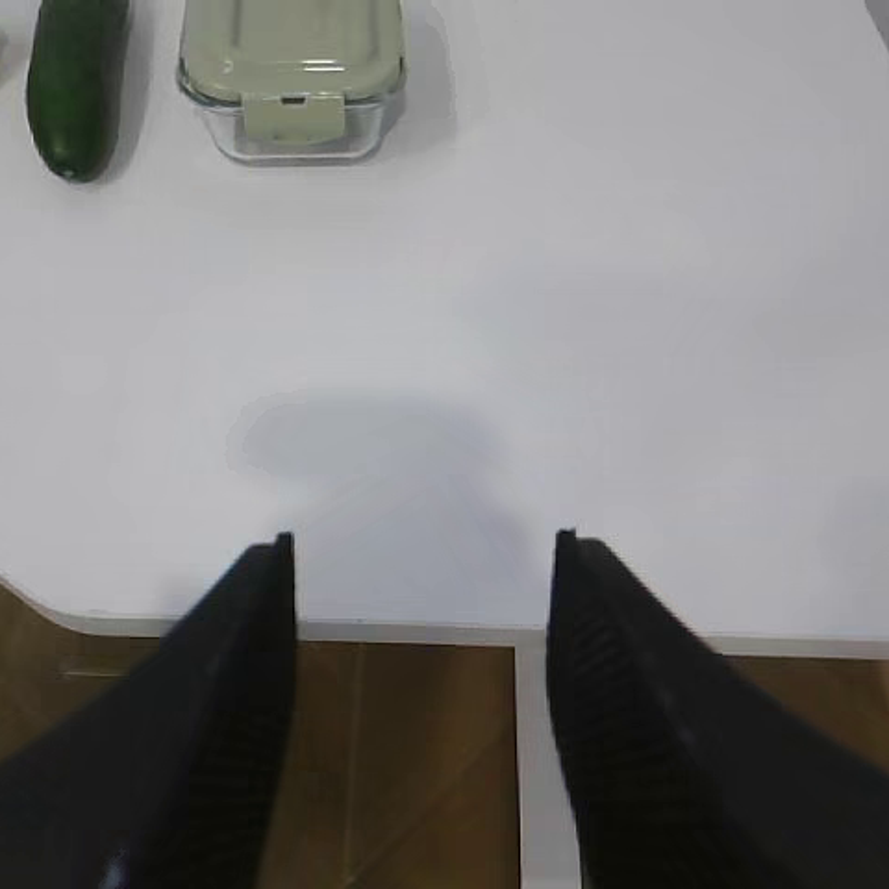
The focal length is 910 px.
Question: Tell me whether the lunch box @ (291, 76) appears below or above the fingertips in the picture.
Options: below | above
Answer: above

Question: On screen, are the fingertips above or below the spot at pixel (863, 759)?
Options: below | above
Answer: above

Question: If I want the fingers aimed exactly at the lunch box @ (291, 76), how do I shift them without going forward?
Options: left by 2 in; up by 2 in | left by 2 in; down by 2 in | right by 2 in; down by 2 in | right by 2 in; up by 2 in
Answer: left by 2 in; up by 2 in

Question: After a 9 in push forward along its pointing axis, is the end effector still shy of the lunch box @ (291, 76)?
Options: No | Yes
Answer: Yes

